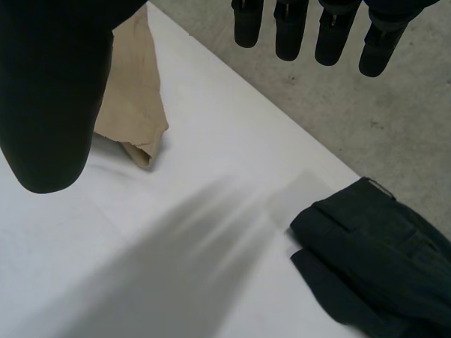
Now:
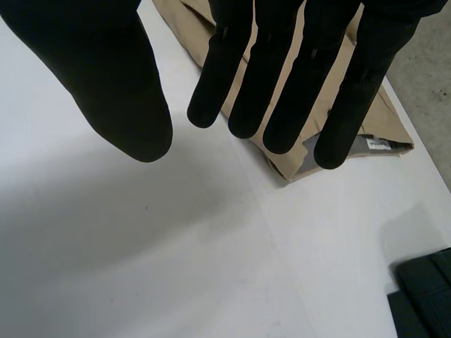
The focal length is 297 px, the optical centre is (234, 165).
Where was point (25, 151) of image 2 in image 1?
out of view
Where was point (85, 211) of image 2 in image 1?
out of view
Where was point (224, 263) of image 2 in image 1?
[132, 223]
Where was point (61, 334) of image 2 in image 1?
out of view
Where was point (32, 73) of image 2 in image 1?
out of view
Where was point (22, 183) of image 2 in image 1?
out of view
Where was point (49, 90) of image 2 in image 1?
out of view
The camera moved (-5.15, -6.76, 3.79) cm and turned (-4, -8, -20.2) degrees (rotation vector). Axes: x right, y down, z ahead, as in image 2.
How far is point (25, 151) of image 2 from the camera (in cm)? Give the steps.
In image 1: out of view, so can't triangulate
Estimated depth ~ 16.7 cm
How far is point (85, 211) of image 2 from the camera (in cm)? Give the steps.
In image 1: out of view, so can't triangulate
Estimated depth ~ 17.2 cm
